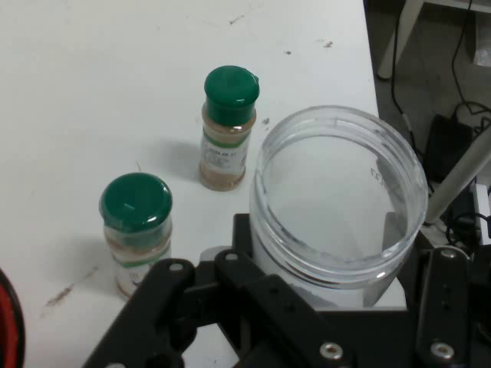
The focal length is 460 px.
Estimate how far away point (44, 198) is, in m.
0.353
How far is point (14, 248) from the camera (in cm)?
32.9
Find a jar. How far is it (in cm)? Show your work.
Pixel: (135, 205)
Opposite edges: (106, 239), (171, 227)
Apparent size = √((171 - 106)² + (239 - 227)²) = 66 px
True size ≈ 3.6 cm
Depth = focal length × true size / apparent size = 460 × 3.6 / 66 = 25.1 cm
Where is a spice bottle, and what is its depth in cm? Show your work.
Pixel: (231, 86)
Opposite edges: (203, 126), (250, 130)
Apparent size = √((250 - 203)² + (130 - 126)²) = 47 px
True size ≈ 3.2 cm
Depth = focal length × true size / apparent size = 460 × 3.2 / 47 = 31.3 cm
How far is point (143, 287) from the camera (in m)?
0.128
